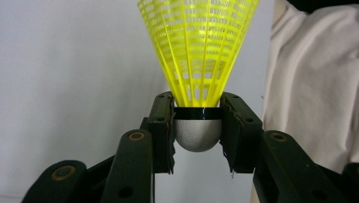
Input: How far apart are the spot at (143, 79) and the spot at (339, 102) in real space, point to point in millimeters? Just the number.
Output: 226
Input: Say how far the spot at (33, 35) is from the spot at (289, 84). Use millimeters. Just the number.
Output: 296
Input: the depth at the spot at (112, 27) in millimeters? Just the number.
Output: 186
Input: Say how much deeper the spot at (339, 102) sits than the spot at (33, 35). Use millimeters. Just the number.
Output: 40
Input: Work out which of the spot at (143, 79) and the spot at (289, 84) is closer to the camera.
Output: spot at (143, 79)
Input: I need the actual distance from the spot at (262, 33) to the spot at (112, 27), not the on-screen one. Use millimeters. Just the number.
Output: 170
